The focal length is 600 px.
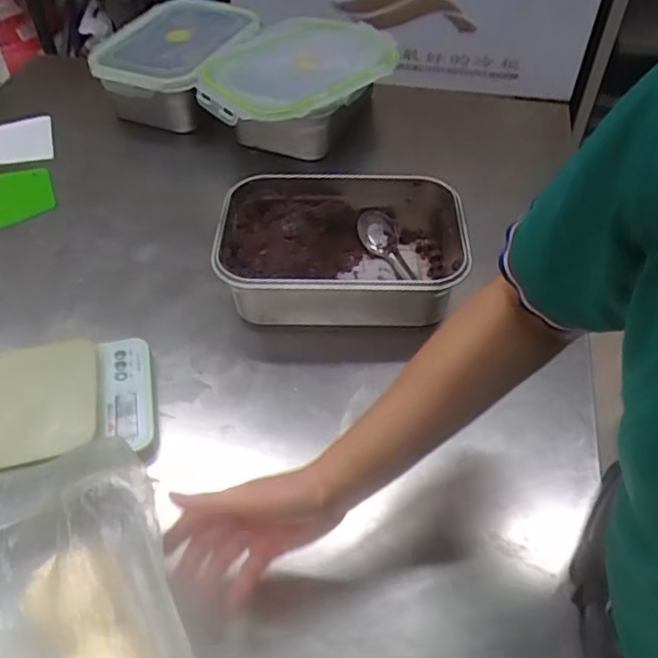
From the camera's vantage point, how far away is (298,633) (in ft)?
1.604

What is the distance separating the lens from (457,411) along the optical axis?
462 mm

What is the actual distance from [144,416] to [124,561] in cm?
22.0

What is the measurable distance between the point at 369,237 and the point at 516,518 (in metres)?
0.376

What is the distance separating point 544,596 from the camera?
503 millimetres

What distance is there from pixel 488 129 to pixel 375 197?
46.4cm

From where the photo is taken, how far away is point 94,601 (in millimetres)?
400

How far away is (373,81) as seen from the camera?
88.0 cm

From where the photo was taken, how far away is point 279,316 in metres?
0.695

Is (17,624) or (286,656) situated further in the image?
(286,656)

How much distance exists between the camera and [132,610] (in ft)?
1.322

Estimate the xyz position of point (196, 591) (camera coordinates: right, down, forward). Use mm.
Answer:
(-106, 209, 479)

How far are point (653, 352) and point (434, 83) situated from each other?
2.134 meters

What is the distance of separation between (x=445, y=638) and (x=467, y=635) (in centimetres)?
1.8

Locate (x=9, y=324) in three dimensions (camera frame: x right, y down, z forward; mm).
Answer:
(-386, -5, 727)

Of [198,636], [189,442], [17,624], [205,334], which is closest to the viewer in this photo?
[17,624]

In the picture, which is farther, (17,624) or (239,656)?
(239,656)

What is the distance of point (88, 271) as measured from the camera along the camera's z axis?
773mm

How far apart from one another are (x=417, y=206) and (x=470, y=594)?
0.468 m

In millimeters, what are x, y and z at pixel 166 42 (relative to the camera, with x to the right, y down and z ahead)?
(-316, -558, 1173)

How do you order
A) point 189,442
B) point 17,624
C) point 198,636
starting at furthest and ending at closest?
point 189,442 > point 198,636 > point 17,624

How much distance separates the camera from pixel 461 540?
23.63 inches

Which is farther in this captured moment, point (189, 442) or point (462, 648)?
point (189, 442)
